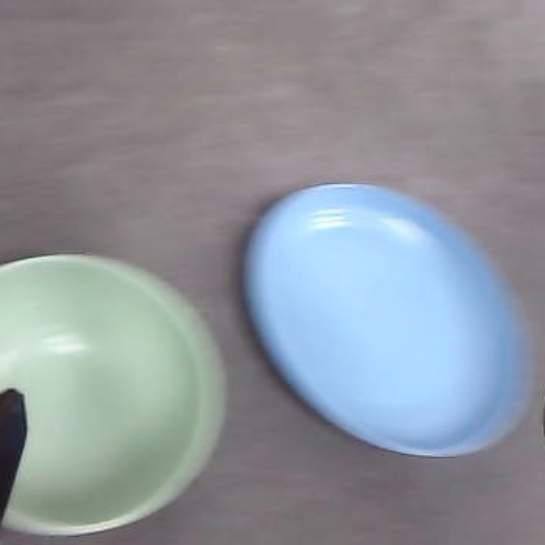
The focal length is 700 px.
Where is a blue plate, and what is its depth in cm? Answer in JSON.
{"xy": [381, 313], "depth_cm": 49.4}
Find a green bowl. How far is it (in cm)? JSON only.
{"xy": [110, 358], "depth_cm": 39.6}
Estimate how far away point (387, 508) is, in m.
0.422
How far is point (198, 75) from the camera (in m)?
0.563
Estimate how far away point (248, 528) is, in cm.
38.3
